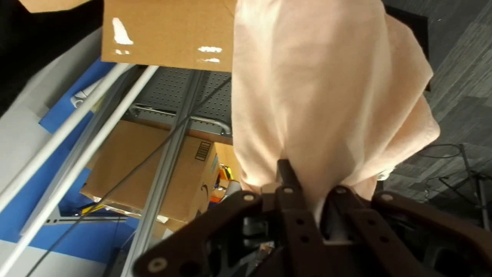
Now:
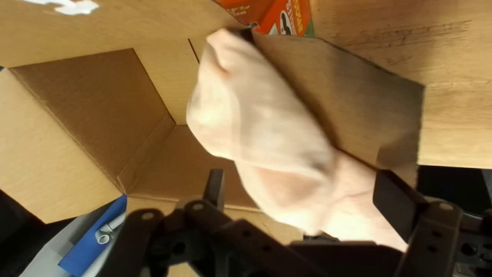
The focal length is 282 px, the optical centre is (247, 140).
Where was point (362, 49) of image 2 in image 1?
out of view
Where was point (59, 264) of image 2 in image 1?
[39, 122]
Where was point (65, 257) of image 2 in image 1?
[43, 118]
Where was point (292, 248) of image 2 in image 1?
on the gripper
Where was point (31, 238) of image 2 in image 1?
[10, 73]
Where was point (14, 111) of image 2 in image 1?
out of view
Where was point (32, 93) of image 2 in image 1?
out of view
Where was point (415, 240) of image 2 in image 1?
on the gripper
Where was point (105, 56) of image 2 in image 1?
out of view
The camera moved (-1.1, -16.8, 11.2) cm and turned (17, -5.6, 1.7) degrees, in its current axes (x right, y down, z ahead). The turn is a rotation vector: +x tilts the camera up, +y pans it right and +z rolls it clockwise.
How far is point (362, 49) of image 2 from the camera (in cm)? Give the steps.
Match in image 1: out of view, so can't triangulate
Depth by eye ≈ 34.0 cm
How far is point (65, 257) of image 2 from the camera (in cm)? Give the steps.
Match in image 1: (43, 118)
Lens distortion: small
Without the rotation = (43, 118) rotated by (-17, 5.6, -1.7) degrees = (79, 207)
Parallax in y = 207 − 257 = -50 px
Pixels from centre = 207 − 140 = 67 px
Depth = (focal length × move down − pixels from centre × move ahead) ÷ parallax = (282 × (-16.8) − 67 × 11.2) ÷ (-50) = (-4737.6 − 750.4) ÷ (-50) = -5488 ÷ (-50) = 109.8 cm
